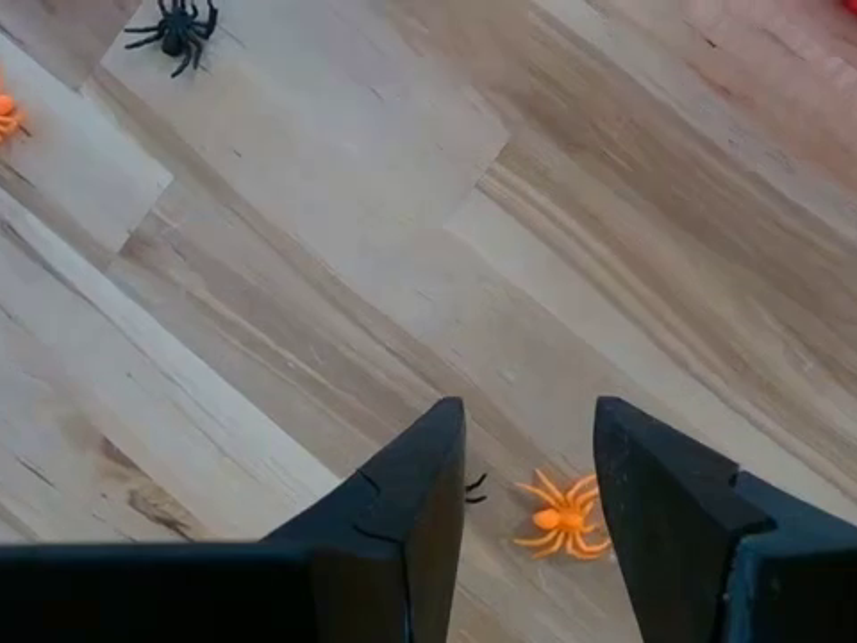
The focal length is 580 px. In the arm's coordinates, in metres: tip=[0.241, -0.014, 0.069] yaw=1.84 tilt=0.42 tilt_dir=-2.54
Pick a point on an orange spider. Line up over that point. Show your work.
Orange spider: pixel (561, 515)
Going straight down, the gripper lands at: (552, 389)
Gap right in the picture ~ 0.003 m
Gap up in the picture ~ -0.040 m
Picture right, in the arm's axes = (cos(yaw), sin(yaw)) = (cos(1.84), sin(1.84)) = (-0.266, 0.964)
Picture up, in the arm's axes = (-sin(yaw), cos(yaw)) = (-0.964, -0.266)
Move = gap right * picture right + gap up * picture up = 0.003 * (-0.266, 0.964) + (-0.040) * (-0.964, -0.266) = (0.038, 0.014) m
Target = tip + move = (0.241, -0.014) + (0.038, 0.014) = (0.279, 0.000) m
Length of the move = sqrt(0.038**2 + 0.014**2) = 0.040 m
Lined up before the move (within 0.02 m)? 0.040 >= 0.02, so no
